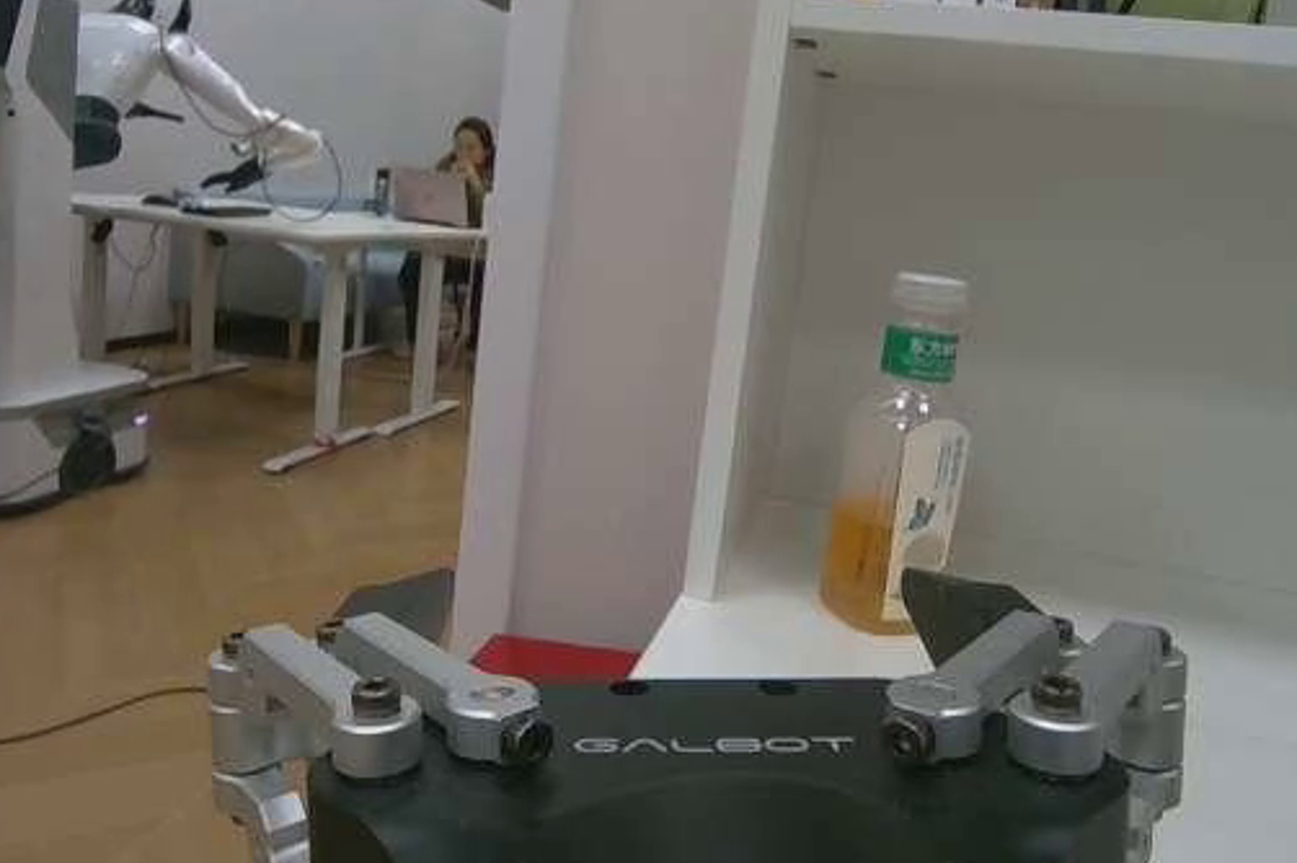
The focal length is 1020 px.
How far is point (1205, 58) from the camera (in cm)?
48.9
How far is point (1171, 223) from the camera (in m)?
0.717
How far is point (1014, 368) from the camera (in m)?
0.760
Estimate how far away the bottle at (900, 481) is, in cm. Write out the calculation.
True size ≈ 20.3 cm
Endpoints: (871, 632), (940, 276)
Apparent size = √((940 - 871)² + (632 - 276)²) = 363 px
Distance = focal length · true size / apparent size = 1020 · 20.3 / 363 = 57.0 cm
